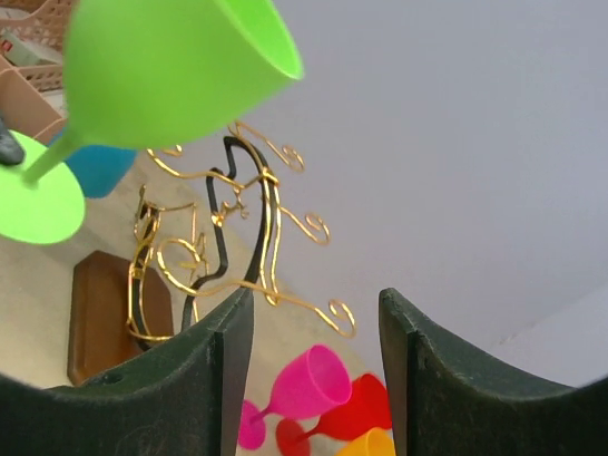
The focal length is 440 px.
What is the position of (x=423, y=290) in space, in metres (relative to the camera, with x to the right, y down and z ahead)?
(0.244, 0.127, 0.878)

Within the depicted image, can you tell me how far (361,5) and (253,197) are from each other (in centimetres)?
39.3

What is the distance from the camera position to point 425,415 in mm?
82

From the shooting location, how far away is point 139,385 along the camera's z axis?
69 millimetres

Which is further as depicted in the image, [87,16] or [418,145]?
[418,145]

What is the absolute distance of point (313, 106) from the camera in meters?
0.788

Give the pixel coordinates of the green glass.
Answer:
[167, 55]

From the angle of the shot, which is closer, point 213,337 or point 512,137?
point 213,337

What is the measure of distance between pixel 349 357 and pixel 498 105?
0.581m

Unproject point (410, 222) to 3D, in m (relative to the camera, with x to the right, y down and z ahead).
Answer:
(0.203, -0.010, 0.831)

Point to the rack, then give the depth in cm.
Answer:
(222, 262), 46.5 cm

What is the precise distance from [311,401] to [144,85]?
446mm

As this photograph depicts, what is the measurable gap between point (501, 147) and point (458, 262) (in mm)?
230

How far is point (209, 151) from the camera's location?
861 millimetres

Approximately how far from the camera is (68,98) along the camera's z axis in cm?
20.2

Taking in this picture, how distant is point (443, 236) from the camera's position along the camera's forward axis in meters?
0.828

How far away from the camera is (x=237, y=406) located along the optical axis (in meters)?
0.115

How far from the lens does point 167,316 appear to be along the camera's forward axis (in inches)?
24.47
